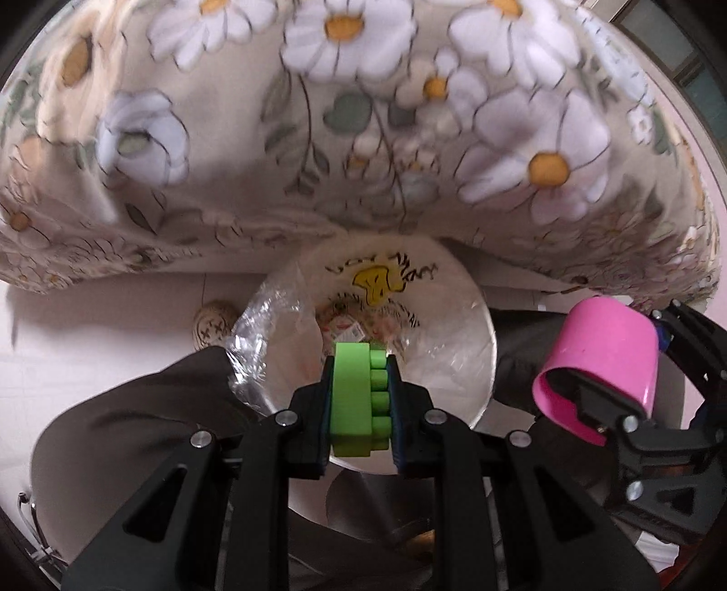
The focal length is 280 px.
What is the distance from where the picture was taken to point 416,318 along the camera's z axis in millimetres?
408

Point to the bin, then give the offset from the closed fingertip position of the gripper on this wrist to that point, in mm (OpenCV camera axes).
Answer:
(481,327), offset (132, -3, 153)

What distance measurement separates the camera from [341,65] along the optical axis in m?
0.064

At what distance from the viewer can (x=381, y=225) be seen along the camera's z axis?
14.8 cm

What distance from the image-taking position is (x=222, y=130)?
76 millimetres

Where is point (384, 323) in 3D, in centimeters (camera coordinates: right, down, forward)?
(4.5, 4.8, 52.7)

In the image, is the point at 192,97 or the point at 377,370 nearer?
the point at 192,97

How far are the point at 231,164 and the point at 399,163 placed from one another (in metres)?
0.064

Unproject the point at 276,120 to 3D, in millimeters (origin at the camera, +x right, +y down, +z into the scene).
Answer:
(-28, -60, 77)

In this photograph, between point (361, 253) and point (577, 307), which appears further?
point (361, 253)

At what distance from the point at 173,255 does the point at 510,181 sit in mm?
248

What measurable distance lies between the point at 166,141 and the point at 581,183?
17.5cm

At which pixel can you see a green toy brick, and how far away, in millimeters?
(352,400), 92 millimeters

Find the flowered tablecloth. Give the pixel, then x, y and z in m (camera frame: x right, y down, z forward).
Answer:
(364, 137), at (0.001, -0.056, 0.086)

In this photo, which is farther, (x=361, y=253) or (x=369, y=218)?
(x=361, y=253)

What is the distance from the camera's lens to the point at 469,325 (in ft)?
0.977

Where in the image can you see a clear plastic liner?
(267,337)

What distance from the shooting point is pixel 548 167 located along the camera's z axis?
8.7 cm

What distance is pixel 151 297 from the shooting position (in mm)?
480

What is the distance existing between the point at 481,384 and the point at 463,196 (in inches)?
9.10

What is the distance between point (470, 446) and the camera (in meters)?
0.064
